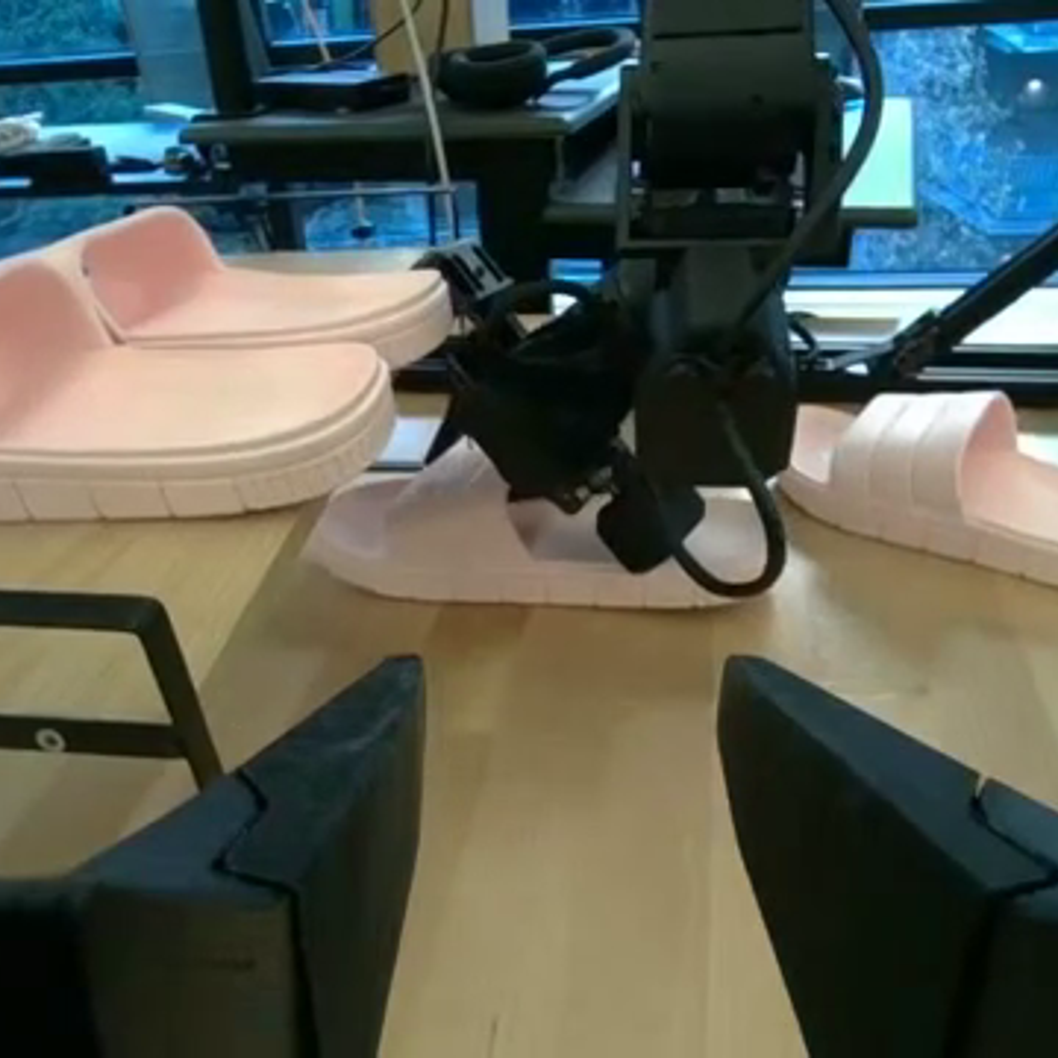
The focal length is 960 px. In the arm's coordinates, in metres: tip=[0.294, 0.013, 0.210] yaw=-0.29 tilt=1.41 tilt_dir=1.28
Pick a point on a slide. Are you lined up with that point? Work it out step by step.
Slide: at (501, 551)
Spot straight below the gripper: below the image
Gap right in the image ≈ -0.004 m
Gap up in the image ≈ 0.354 m
Image right, in the arm's axes = (cos(yaw), sin(yaw)) = (cos(-0.29), sin(-0.29)) = (0.958, -0.286)
Image up, in the arm's axes = (-sin(yaw), cos(yaw)) = (0.286, 0.958)
Move = gap right × image right + gap up × image up = -0.004 × (0.958, -0.286) + 0.354 × (0.286, 0.958) = (0.097, 0.340) m
Target = tip + move = (0.294, 0.013) + (0.097, 0.340) = (0.391, 0.353) m
Distance to move = √(0.097² + 0.340²) = 0.354 m
Lined up (within 0.02 m)? 0.354 ≥ 0.02, so no
